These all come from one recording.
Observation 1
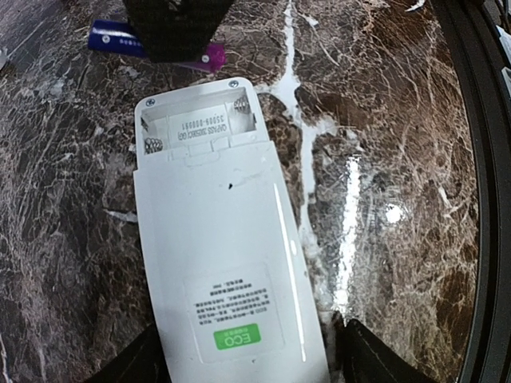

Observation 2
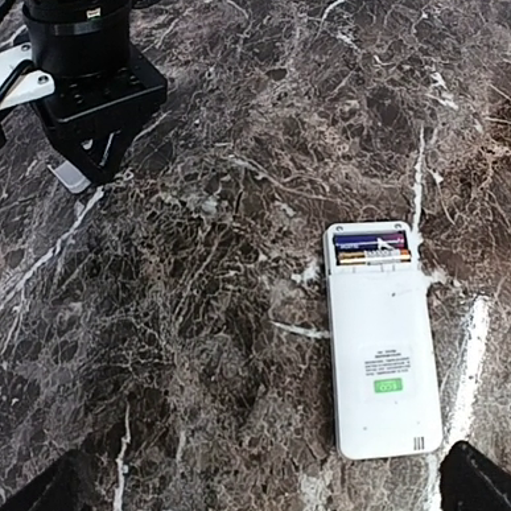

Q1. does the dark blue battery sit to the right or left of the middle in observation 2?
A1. Right

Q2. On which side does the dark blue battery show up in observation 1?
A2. Left

